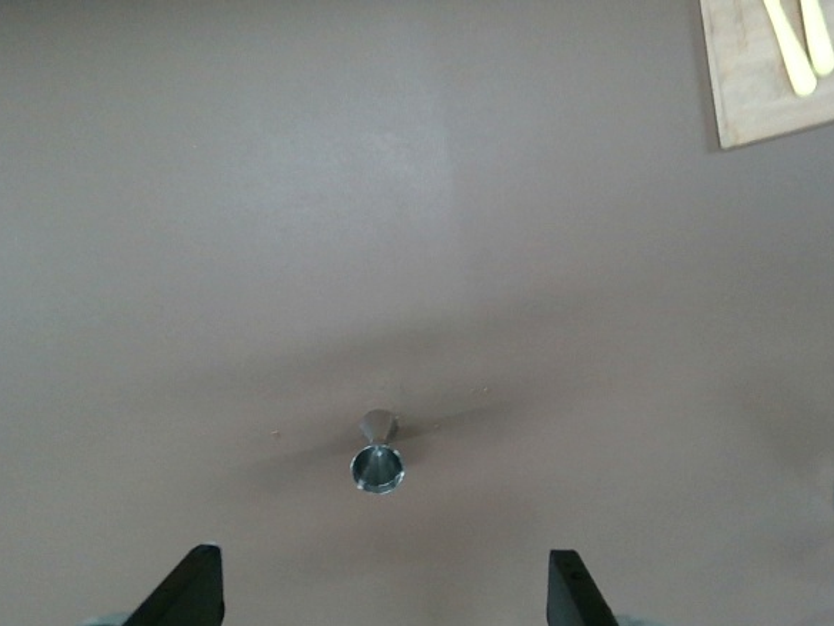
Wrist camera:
**the depth at the small metal jigger?
(1) 514mm
(2) 1067mm**
1

**Checking alignment with the small metal jigger: does the arm go left or right?
(1) right
(2) left**
2

